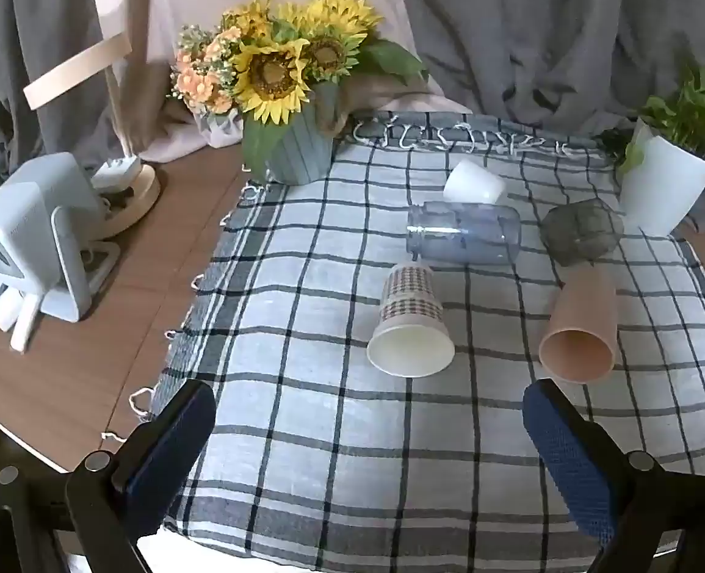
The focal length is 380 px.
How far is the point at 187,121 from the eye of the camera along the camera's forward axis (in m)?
0.653

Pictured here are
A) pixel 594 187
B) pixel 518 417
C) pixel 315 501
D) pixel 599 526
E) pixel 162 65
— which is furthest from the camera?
pixel 162 65

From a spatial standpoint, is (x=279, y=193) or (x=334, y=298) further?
(x=279, y=193)

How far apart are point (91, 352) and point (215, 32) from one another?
0.406m

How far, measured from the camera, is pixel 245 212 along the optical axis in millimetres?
506

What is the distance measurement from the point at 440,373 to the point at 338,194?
11.64 inches

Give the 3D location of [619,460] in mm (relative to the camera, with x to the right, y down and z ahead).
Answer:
(60, 40, 62)

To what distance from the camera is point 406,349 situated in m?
0.309

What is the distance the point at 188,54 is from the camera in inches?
13.05

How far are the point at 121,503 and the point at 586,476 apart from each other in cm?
10.2

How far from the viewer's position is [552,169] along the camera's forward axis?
532 millimetres

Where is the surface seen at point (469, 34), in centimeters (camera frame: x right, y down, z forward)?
(16.7, -36.5, 43.6)

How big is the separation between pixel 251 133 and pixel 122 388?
1.071ft

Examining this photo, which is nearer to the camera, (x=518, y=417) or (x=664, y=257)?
(x=518, y=417)

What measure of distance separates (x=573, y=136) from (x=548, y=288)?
0.334 meters

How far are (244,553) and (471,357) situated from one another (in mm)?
271

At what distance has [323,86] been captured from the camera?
16.41 inches

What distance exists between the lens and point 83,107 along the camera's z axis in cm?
60.6

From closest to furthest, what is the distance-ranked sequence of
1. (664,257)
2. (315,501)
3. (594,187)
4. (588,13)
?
(315,501) → (588,13) → (664,257) → (594,187)

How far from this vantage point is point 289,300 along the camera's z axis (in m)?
0.399

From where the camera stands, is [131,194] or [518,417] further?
[131,194]

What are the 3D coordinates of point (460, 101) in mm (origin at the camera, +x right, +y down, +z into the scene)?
(190, -328, 590)

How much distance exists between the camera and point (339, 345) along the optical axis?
362 mm
